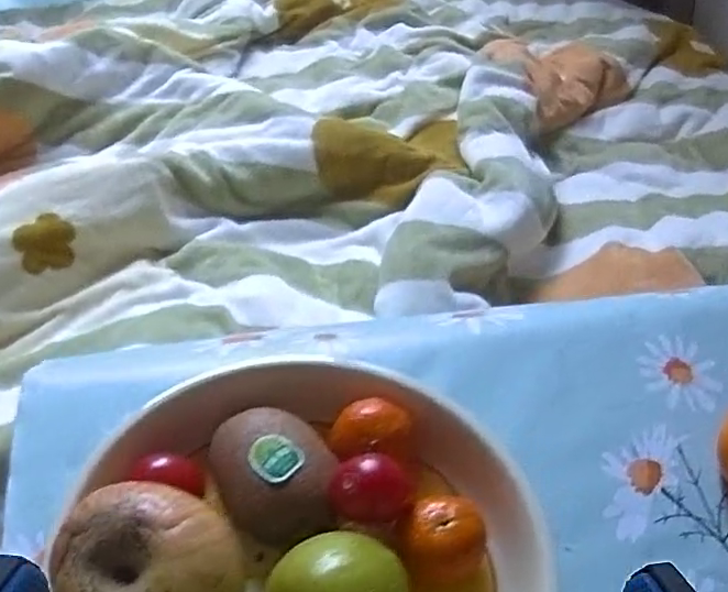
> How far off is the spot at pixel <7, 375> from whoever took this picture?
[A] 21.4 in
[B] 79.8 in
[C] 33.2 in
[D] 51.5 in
A
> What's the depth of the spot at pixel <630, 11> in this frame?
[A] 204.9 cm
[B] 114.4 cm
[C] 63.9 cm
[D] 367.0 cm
B
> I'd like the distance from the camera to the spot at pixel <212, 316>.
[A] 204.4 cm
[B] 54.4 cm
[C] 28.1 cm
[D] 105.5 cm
B
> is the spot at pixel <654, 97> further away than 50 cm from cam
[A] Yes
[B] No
A
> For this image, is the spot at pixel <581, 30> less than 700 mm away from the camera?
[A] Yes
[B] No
B
